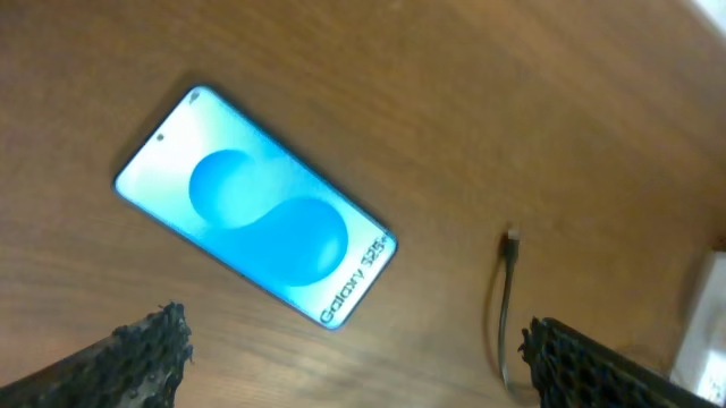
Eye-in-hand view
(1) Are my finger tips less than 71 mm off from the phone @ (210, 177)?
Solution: No.
